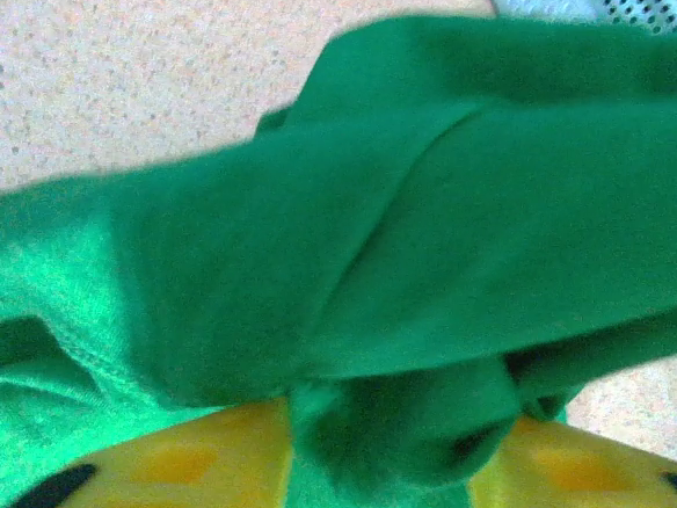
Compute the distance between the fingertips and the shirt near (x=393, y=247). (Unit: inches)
1.8

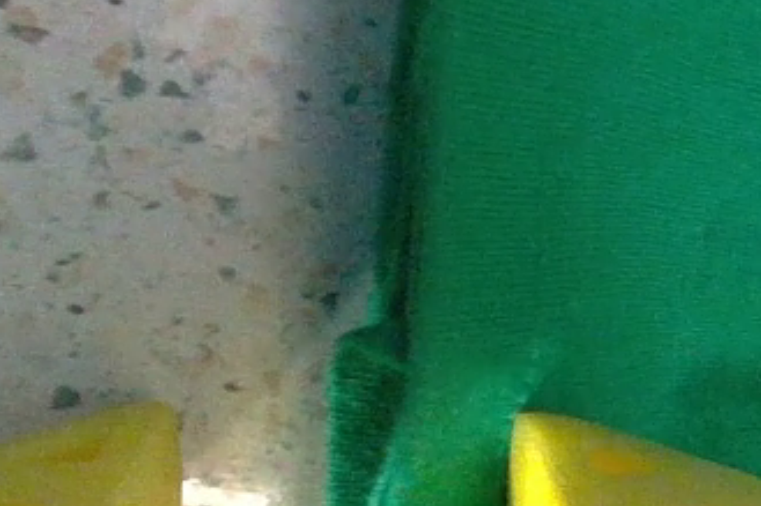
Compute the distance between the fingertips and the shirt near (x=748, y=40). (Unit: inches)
2.6

